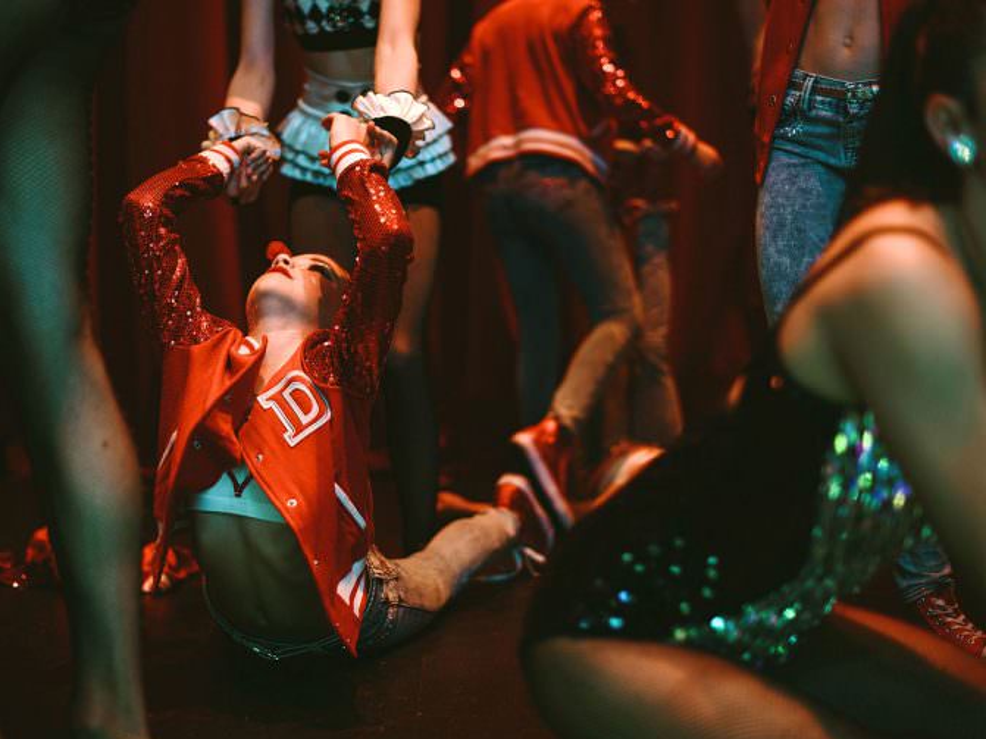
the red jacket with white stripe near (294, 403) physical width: 0.40 metres.
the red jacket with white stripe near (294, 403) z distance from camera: 2.95 metres.
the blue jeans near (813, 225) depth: 3.06 metres.
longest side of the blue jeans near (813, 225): 0.94 metres.
